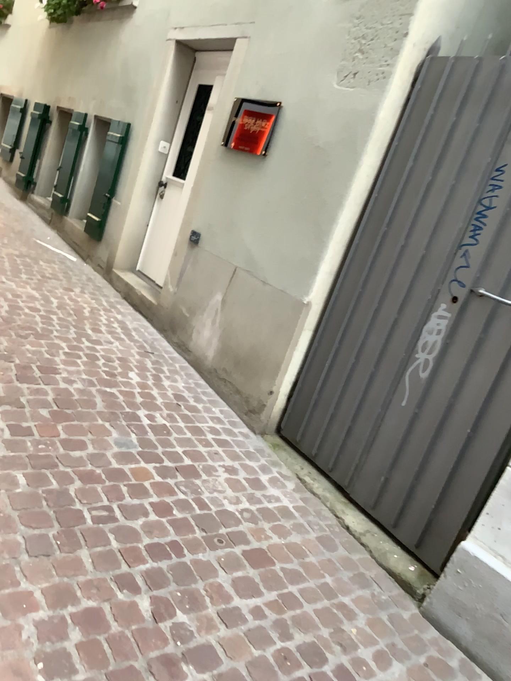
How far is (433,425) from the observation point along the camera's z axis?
2.35m

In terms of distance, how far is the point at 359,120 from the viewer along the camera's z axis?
9.04 feet

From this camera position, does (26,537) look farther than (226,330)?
No

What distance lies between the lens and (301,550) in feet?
7.25

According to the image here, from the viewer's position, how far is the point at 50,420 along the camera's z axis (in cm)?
243

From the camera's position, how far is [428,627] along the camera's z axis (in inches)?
80.4

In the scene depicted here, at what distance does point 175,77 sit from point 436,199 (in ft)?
9.53

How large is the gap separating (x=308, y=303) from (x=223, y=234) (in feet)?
3.07

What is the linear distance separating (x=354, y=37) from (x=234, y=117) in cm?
98

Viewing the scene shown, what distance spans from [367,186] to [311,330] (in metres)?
0.78

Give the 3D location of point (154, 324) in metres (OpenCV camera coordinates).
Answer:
(-0.74, -0.06, 4.17)

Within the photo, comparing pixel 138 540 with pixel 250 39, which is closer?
pixel 138 540

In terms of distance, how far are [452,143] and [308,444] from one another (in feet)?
5.17

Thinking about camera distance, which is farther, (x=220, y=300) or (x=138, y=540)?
(x=220, y=300)

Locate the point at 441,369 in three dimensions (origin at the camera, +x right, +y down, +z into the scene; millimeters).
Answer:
(778, 152, 2363)

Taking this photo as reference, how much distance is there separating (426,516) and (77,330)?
2328 mm

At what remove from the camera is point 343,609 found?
1.97 metres

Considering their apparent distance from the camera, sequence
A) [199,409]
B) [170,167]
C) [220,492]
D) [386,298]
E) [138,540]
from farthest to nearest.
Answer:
[170,167], [199,409], [386,298], [220,492], [138,540]

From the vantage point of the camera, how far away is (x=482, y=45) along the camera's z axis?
2.88 metres

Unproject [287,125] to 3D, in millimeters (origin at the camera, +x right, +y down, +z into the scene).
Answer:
(185, -1179, 3217)

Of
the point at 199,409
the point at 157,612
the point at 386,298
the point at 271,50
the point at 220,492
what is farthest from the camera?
the point at 271,50

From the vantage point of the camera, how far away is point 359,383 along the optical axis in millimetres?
2709

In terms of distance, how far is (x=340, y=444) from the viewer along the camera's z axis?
2734mm
